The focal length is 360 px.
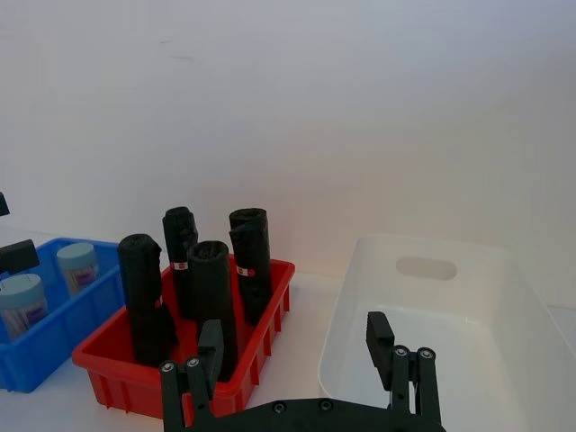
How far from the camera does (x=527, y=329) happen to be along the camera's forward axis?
36.3 centimetres

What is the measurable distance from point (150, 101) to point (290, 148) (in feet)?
0.821

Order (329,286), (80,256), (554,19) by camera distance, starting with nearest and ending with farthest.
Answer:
1. (554,19)
2. (80,256)
3. (329,286)

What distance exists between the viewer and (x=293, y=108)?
52.6cm

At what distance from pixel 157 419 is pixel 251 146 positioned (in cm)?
38.9

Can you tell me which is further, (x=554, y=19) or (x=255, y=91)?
(x=255, y=91)

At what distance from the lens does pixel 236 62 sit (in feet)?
1.725

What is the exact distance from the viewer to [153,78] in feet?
1.877

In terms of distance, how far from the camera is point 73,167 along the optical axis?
0.683 metres

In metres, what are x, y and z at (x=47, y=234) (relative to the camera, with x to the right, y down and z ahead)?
(-0.522, 0.039, 0.766)

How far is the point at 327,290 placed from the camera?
573 mm

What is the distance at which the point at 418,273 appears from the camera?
0.493 meters

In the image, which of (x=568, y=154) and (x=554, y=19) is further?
(x=568, y=154)

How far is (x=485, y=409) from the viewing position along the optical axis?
1.180 feet

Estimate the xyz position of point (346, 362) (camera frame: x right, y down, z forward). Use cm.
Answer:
(7.0, 17.2, 41.7)

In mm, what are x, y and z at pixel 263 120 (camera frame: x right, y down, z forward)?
(-36, -148, 546)

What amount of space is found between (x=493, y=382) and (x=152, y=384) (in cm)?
35.9

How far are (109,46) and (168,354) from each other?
489 mm

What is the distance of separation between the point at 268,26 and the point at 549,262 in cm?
52.2

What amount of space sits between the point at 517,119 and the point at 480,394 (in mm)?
336

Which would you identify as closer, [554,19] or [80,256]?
[554,19]

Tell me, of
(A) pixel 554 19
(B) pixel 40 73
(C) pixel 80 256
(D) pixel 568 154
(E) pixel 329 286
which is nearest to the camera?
(A) pixel 554 19

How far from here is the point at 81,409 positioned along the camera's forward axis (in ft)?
1.219
